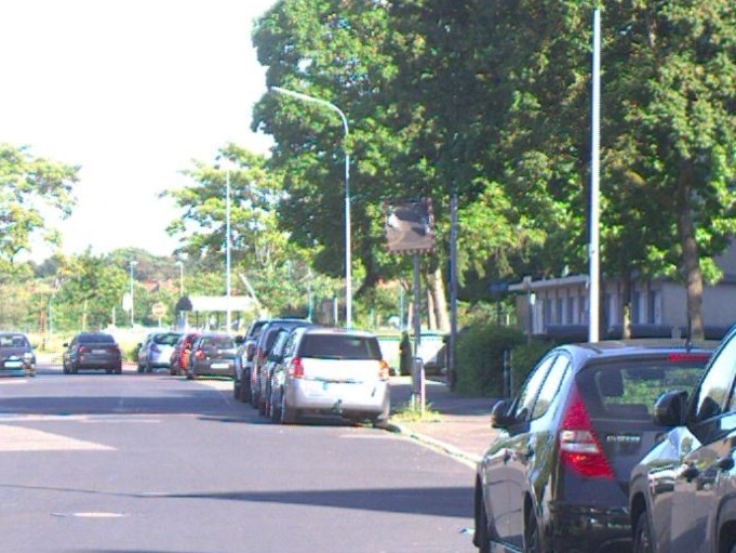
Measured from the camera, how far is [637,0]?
202 ft

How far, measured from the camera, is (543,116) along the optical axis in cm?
5948

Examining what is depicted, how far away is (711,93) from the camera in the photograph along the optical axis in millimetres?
58513

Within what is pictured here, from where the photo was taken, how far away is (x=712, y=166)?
69.6 meters

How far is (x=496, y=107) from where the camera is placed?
60.2 metres

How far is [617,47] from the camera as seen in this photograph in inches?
2299

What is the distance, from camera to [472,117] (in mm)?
60360

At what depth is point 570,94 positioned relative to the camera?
199 ft

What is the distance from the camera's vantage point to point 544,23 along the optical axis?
197ft
